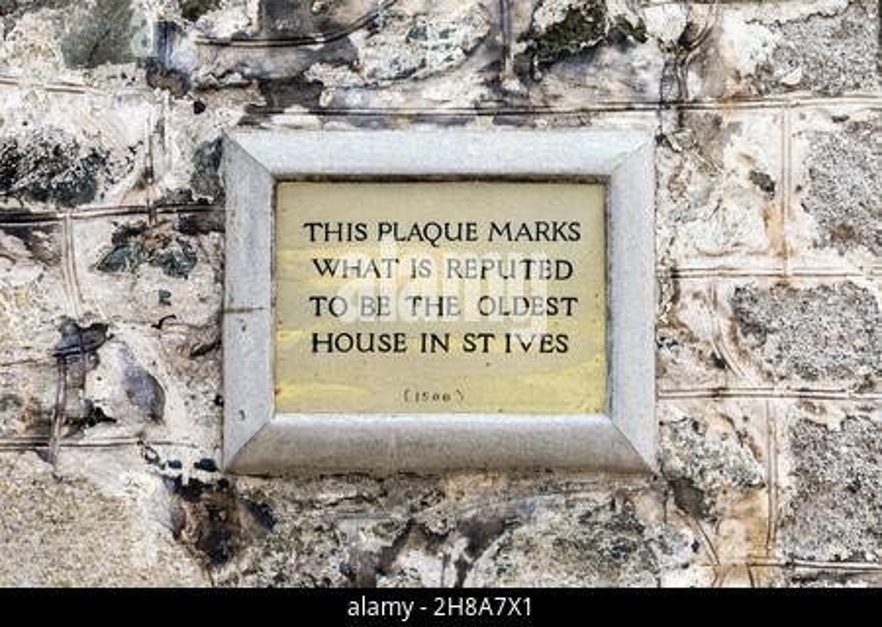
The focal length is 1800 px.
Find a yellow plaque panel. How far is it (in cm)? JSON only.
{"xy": [440, 296], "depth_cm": 191.6}
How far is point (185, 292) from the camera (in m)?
1.933
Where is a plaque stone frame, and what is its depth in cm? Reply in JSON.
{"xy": [436, 432], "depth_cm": 190.3}
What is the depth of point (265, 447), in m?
1.907
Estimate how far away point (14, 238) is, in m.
1.937
